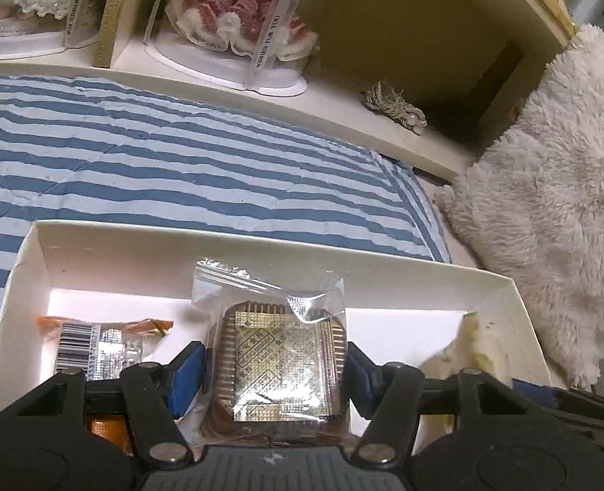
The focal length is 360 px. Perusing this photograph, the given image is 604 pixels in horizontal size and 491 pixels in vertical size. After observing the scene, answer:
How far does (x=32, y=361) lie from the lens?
0.366ft

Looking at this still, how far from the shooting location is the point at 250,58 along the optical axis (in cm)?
31.0

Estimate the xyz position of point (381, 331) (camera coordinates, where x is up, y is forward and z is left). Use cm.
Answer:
(-5.5, 22.4, -5.3)

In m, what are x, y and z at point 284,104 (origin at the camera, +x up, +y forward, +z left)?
(0.144, 0.340, 0.015)

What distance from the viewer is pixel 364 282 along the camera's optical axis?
0.208 meters

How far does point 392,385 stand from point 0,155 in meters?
0.245

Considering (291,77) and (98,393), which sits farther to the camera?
(291,77)

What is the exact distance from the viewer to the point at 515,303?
0.809ft

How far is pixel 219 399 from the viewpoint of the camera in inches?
4.30

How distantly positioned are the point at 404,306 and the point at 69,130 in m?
0.268

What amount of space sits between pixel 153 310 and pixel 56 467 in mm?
124

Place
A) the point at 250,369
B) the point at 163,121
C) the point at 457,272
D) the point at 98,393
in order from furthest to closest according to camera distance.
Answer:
the point at 163,121
the point at 457,272
the point at 250,369
the point at 98,393

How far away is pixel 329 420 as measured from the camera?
112 mm

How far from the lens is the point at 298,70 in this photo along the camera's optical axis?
1.226 ft

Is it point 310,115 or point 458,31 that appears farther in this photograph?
point 458,31

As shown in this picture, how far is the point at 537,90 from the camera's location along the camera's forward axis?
1.115ft

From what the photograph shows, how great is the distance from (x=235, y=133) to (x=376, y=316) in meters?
0.185

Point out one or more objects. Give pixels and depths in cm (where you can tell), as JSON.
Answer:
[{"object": "small woven trinket", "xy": [392, 108], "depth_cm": 45.3}, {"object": "clear-wrapped brown square biscuit", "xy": [278, 366]}, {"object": "white cardboard box", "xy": [225, 247], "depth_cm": 15.6}]
